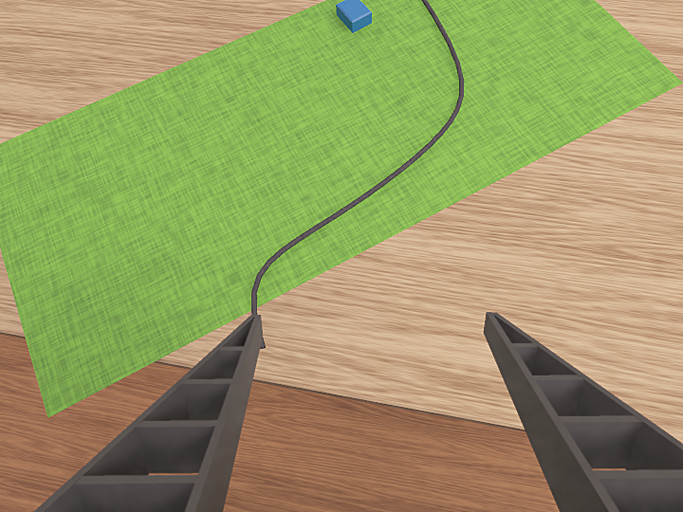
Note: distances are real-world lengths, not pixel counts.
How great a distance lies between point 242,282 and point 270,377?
80 millimetres

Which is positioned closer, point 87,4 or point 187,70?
point 187,70

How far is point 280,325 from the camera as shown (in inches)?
14.15

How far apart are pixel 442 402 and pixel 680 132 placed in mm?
316

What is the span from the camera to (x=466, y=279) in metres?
0.365

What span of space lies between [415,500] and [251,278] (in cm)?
66.5

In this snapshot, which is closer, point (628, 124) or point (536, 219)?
point (536, 219)

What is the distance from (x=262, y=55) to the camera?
18.07 inches

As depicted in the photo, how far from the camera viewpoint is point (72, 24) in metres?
0.488

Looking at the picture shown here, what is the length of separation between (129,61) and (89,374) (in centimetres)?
30.7

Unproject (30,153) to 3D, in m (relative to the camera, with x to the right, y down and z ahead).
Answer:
(-0.288, -0.095, 0.430)

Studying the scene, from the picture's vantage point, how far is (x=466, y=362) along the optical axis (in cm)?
34.2

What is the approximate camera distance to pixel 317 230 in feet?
1.269

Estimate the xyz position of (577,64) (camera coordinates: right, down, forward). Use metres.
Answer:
(0.221, -0.180, 0.436)

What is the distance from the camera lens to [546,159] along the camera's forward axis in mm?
401

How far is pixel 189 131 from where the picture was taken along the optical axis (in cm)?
43.0

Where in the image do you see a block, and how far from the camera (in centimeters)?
(354, 14), 45.2 centimeters

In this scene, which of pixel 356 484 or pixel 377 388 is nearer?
pixel 377 388
